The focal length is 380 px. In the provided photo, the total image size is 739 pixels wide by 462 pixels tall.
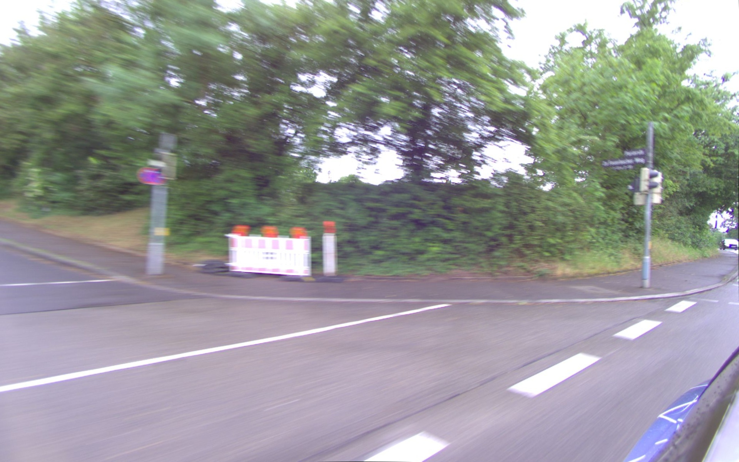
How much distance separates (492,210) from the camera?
1053 centimetres

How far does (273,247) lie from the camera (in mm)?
10008

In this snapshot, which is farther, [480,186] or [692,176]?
[692,176]

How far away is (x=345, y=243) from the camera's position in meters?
10.7

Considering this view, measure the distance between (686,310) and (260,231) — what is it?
995 cm

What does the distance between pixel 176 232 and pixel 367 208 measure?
23.0 feet

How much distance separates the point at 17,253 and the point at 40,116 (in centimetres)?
737

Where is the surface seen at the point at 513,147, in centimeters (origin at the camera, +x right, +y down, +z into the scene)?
(430, -220, 1101)

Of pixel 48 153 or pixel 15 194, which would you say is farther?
pixel 15 194

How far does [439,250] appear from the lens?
10329 mm

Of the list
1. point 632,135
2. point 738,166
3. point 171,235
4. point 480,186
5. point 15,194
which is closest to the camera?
point 480,186

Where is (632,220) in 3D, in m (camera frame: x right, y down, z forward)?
(11.64, -0.24, 16.60)

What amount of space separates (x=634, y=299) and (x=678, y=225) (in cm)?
1727

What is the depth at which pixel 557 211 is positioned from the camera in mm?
11264

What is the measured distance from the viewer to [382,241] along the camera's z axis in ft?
35.8

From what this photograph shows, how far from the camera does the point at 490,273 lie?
33.4 feet

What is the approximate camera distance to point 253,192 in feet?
38.3

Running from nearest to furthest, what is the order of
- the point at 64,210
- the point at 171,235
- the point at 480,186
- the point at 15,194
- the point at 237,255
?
the point at 480,186 < the point at 237,255 < the point at 171,235 < the point at 64,210 < the point at 15,194

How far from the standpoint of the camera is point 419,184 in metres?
10.6

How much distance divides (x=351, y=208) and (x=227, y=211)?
458cm

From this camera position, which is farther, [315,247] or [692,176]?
[692,176]

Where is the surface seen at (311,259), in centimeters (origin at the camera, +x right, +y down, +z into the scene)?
(-144, 87, 1050)

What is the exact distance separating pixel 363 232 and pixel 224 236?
4.89 m
